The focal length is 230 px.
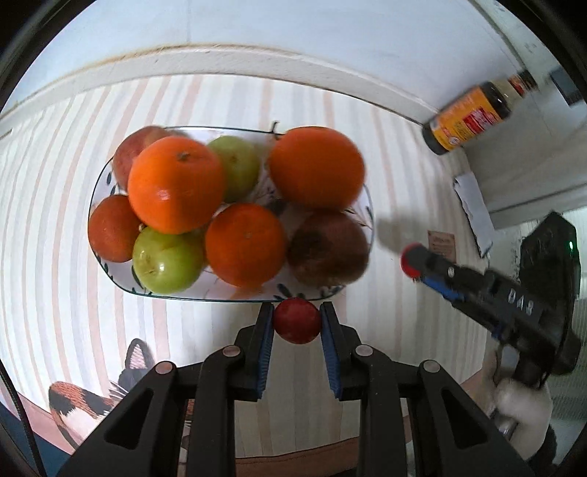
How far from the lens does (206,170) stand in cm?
11.2

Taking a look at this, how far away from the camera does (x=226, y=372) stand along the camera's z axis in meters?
0.063

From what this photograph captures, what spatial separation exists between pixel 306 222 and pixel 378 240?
0.119 meters

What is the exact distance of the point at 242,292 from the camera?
0.176 meters

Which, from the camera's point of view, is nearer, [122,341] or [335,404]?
[122,341]

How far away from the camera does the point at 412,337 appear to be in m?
0.250

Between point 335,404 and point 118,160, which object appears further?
point 335,404

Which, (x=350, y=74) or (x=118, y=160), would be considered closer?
(x=118, y=160)

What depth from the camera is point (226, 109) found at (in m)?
0.218

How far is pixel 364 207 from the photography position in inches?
8.62

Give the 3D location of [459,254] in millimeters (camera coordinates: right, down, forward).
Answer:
(271, 9, 299)

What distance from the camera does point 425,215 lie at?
28.2cm

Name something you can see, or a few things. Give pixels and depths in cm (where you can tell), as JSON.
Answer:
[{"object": "brown fruit", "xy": [327, 253], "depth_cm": 15.2}, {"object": "dark sauce bottle", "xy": [473, 117]}, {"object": "white ledge", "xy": [220, 62], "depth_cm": 20.1}, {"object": "small red fruit", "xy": [296, 320], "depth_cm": 10.8}, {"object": "glass plate", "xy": [109, 271]}]

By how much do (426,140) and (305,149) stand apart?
0.292 m

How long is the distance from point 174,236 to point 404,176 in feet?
0.961

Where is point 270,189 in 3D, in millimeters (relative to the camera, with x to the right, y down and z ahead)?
(-24, -58, 212)

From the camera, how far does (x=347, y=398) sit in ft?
0.205
